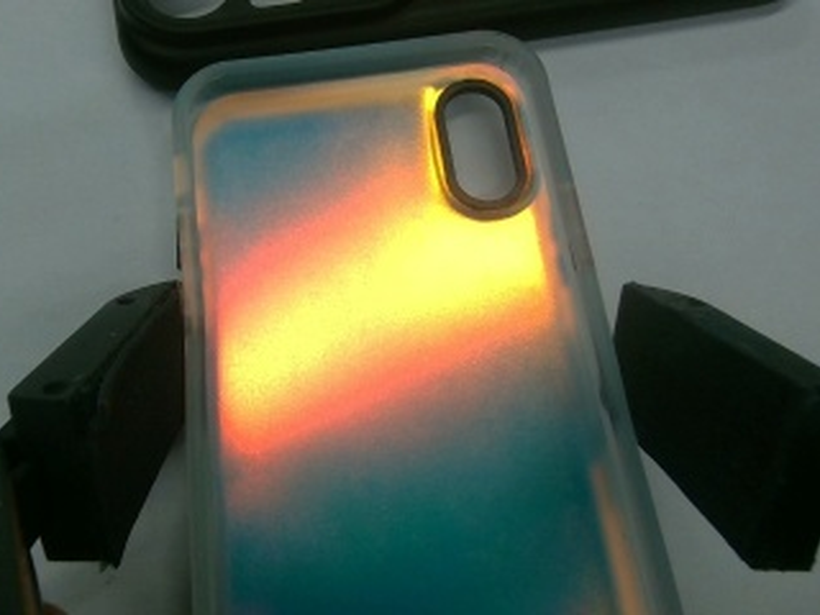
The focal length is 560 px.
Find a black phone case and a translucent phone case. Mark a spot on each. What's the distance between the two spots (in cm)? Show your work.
Black phone case: pixel (311, 26), depth ≈ 9.8 cm
Translucent phone case: pixel (375, 347), depth ≈ 8.4 cm
Offset in the image plane ≈ 5.7 cm
Depth offset = 9.8 - 8.4 = 1.4 cm
Total distance = √(offset in the image plane² + depth offset²) = √(5.7² + 1.4²) = 5.9 cm
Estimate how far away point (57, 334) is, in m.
0.103
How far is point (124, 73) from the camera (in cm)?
12.0
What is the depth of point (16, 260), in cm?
10.7
